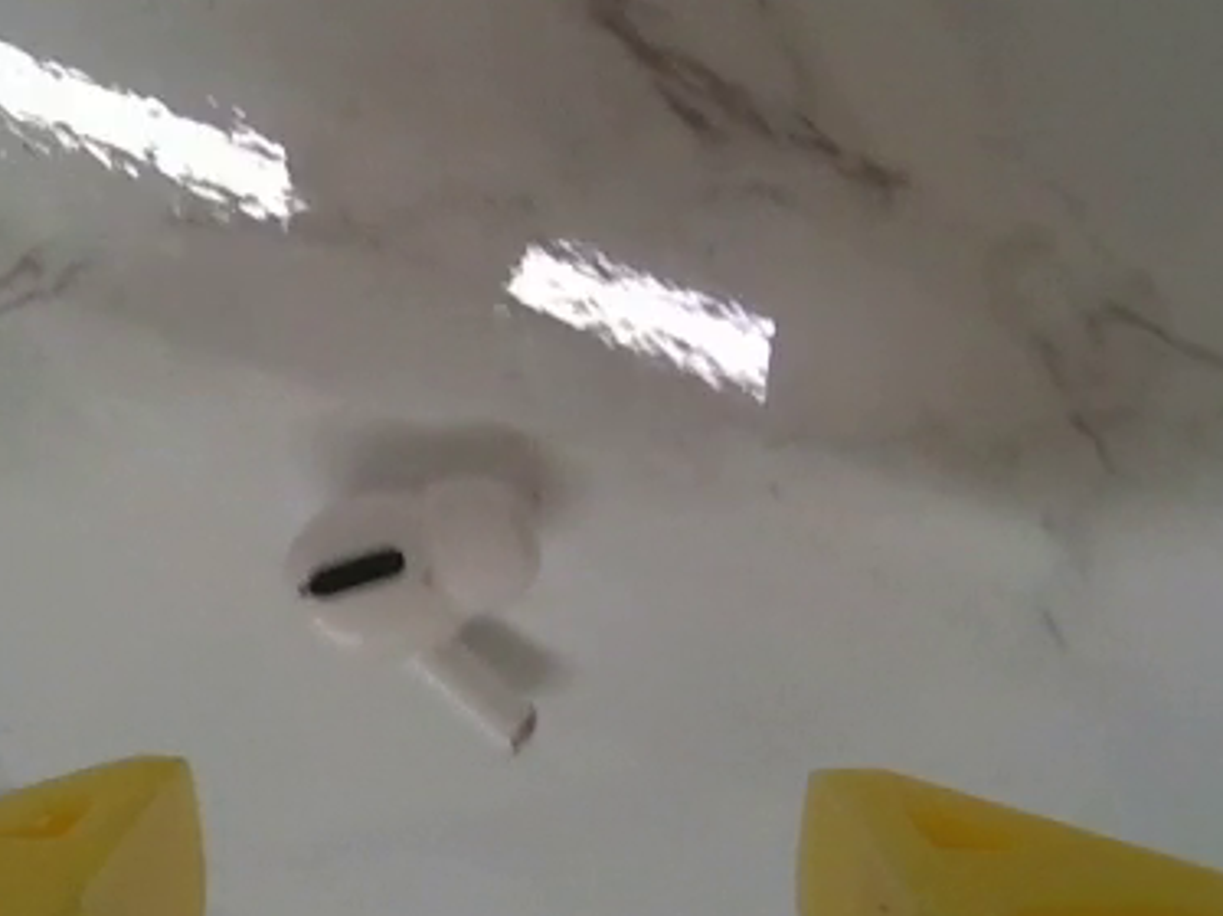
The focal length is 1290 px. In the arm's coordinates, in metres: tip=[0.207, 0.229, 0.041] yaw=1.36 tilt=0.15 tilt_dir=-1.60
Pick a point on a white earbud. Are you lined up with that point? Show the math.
White earbud: at (413, 577)
Going straight down, the gripper lands at: (545, 582)
Gap right in the picture ≈ -0.011 m
Gap up in the picture ≈ 0.004 m
Picture right, in the arm's axes = (cos(yaw), sin(yaw)) = (cos(1.36), sin(1.36)) = (0.209, 0.978)
Picture up, in the arm's axes = (-sin(yaw), cos(yaw)) = (-0.978, 0.209)
Move = gap right × picture right + gap up × picture up = -0.011 × (0.209, 0.978) + 0.004 × (-0.978, 0.209) = (-0.006, -0.010) m
Goal = tip + move = (0.207, 0.229) + (-0.006, -0.010) = (0.201, 0.219) m
Distance to move = √((-0.006)² + (-0.010)²) = 0.012 m
Lined up (within 0.02 m)? 0.012 < 0.02, so yes
